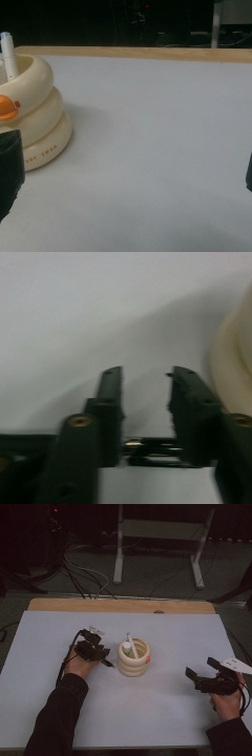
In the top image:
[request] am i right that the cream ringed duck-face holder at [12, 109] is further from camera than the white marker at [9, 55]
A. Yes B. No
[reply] B.
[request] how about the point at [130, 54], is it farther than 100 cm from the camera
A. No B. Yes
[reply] A.
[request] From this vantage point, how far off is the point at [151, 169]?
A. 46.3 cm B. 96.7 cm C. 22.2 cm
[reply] C.
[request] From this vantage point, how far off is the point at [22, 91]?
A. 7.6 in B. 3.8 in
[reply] A.
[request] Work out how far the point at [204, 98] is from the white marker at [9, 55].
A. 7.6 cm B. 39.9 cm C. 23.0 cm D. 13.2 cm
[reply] C.
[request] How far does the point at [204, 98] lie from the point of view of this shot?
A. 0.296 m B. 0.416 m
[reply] A.
